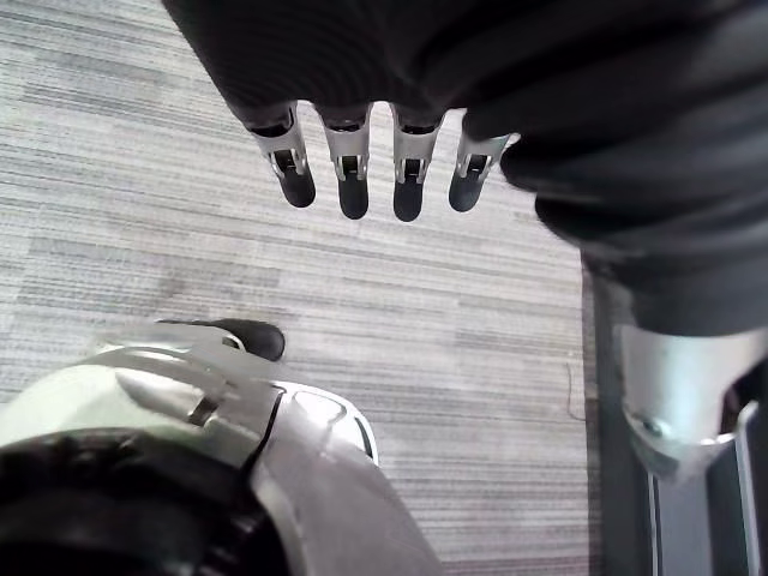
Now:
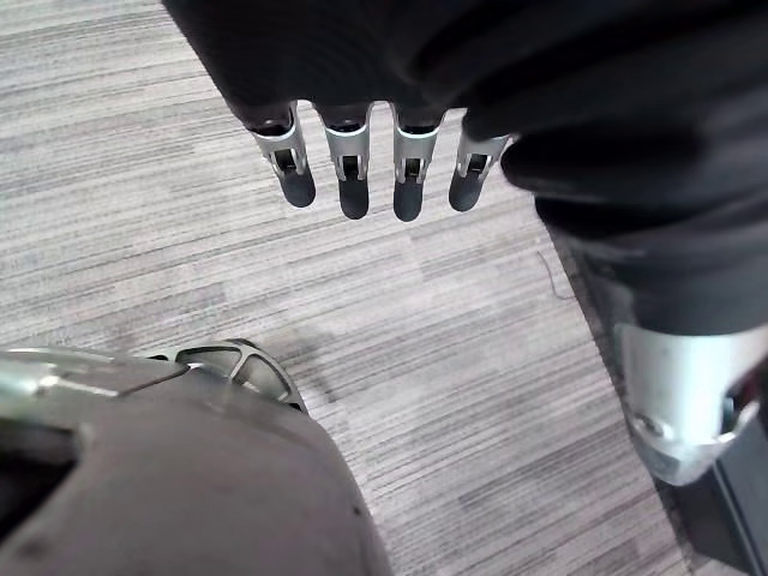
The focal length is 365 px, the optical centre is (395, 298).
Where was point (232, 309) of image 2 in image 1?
[278, 296]
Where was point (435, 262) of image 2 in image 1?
[470, 333]
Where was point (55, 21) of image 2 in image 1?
out of view
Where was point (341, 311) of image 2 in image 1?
[371, 340]
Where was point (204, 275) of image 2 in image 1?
[268, 257]
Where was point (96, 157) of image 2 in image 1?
[224, 119]
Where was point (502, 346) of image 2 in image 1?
[501, 436]
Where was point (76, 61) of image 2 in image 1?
hidden
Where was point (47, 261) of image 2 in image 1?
[142, 187]
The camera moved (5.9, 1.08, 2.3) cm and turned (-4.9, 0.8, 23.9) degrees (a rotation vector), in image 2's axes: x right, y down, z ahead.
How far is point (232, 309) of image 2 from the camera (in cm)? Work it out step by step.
In image 1: (278, 296)
Lens distortion: small
Without the rotation = (278, 296) rotated by (4.9, -0.8, -23.9) degrees = (276, 314)
Shift in x = 276 - 232 = 44 px
Pixels from centre = 276 - 395 = -119 px
Depth = (focal length · move right - pixels from centre · move ahead) / shift = (365 · 5.9 - (-119) · 2.3) / 44 = (2153.5 - (-273.7)) / 44 = 2427.2 / 44 = 55.2 cm
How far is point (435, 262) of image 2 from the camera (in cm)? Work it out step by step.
In image 1: (470, 333)
Lens distortion: small
Without the rotation = (470, 333) rotated by (4.9, -0.8, -23.9) degrees = (466, 270)
Shift in x = 466 - 435 = 31 px
Pixels from centre = 466 - 395 = 71 px
Depth = (focal length · move right - pixels from centre · move ahead) / shift = (365 · 5.9 - 71 · 2.3) / 31 = (2153.5 - 163.3) / 31 = 1990.2 / 31 = 64.2 cm
